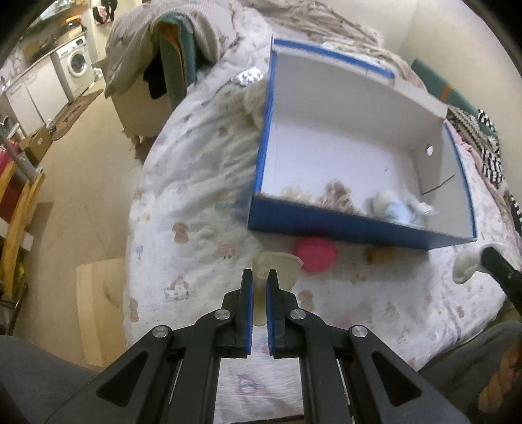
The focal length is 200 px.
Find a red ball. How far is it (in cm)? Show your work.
Pixel: (318, 253)
Endpoints: (313, 237), (319, 272)
Span in pixels = √((319 - 313)² + (272 - 237)²) = 36 px
Real span ≈ 4.3 cm
Depth = focal length · real span / span in pixels = 200 · 4.3 / 36 = 23.9 cm
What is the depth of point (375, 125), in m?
0.297
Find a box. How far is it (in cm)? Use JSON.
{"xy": [341, 119], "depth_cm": 30.7}
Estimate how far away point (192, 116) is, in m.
0.329
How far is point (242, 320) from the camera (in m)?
0.078
